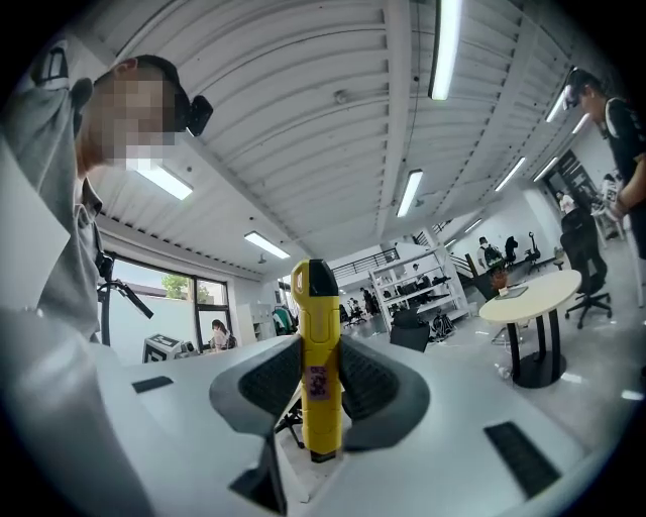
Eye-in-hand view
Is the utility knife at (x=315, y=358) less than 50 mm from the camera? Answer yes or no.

no

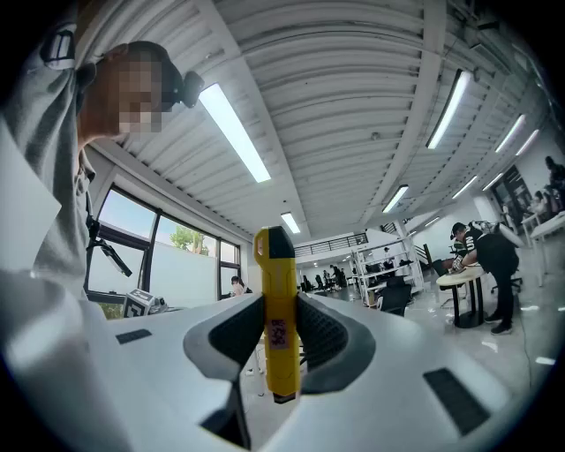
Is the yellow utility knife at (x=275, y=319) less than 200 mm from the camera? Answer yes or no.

yes

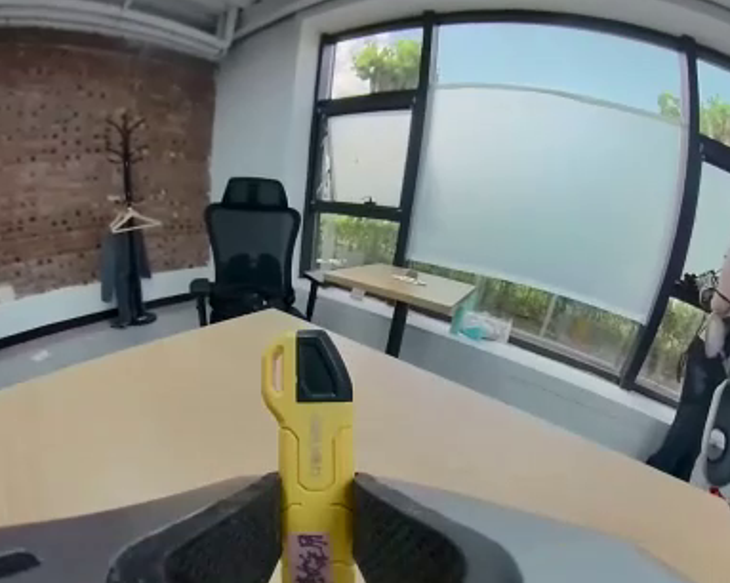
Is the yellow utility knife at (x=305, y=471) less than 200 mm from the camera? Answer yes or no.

yes

